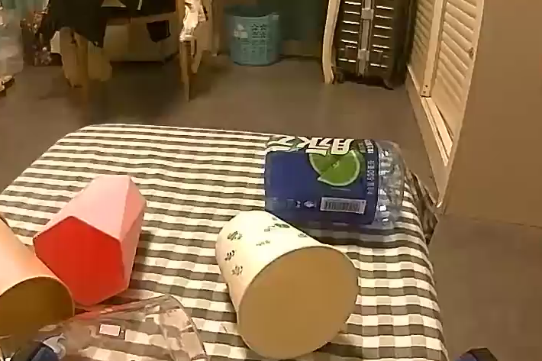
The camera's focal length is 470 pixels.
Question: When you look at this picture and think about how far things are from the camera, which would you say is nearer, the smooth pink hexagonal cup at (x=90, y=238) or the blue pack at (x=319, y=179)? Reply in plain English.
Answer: The smooth pink hexagonal cup is closer.

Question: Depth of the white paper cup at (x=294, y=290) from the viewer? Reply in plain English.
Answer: Around 0.245 m.

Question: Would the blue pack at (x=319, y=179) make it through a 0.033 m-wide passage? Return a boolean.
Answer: false

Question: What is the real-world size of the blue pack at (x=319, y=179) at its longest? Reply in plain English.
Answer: 0.109 m, roughly.

